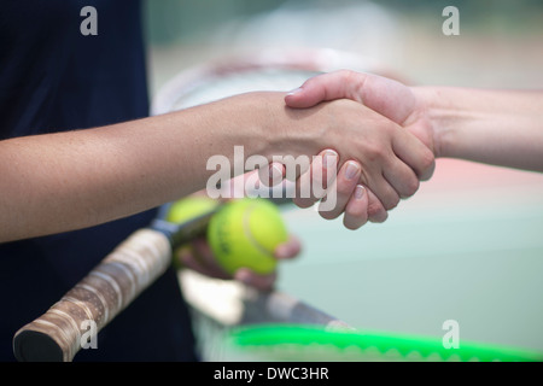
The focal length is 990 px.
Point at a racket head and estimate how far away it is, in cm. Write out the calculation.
Position in the image: (255, 75)
Edges: (156, 94), (380, 63)
Size in pixels = √((380 − 156)² + (94 − 63)²) = 226 px
Actual size ≈ 25.5 cm
Distance = focal length × actual size / size in pixels = 990 × 25.5 / 226 = 111.7 cm
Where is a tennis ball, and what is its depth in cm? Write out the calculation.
Position in the image: (246, 235)
Edges: (215, 256), (280, 214)
Size in pixels = √((280 − 215)² + (256 − 214)²) = 77 px
Actual size ≈ 7.3 cm
Distance = focal length × actual size / size in pixels = 990 × 7.3 / 77 = 93.9 cm
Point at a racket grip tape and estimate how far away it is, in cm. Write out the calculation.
Position in the image: (95, 298)
Edges: (21, 361), (168, 238)
Size in pixels = √((168 − 21)² + (361 − 238)²) = 192 px
Actual size ≈ 12.7 cm
Distance = focal length × actual size / size in pixels = 990 × 12.7 / 192 = 65.5 cm
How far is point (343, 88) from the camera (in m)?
0.757
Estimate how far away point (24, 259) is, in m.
0.703
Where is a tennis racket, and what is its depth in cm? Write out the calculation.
Position in the image: (165, 234)
Edges: (46, 357), (292, 50)
Size in pixels = √((292 − 46)² + (357 − 50)²) = 393 px
Actual size ≈ 29.1 cm
Distance = focal length × actual size / size in pixels = 990 × 29.1 / 393 = 73.3 cm
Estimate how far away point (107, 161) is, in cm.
64.3
